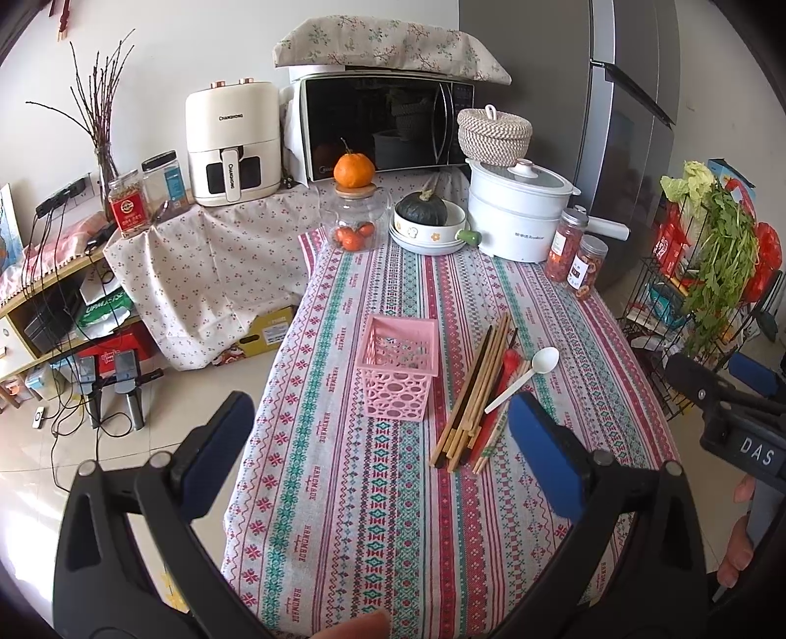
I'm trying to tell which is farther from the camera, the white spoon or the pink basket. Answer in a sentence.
The white spoon is more distant.
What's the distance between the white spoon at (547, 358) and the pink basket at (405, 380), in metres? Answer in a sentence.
I get 0.242 meters.
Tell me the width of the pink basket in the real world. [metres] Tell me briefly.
Roughly 0.076 meters.
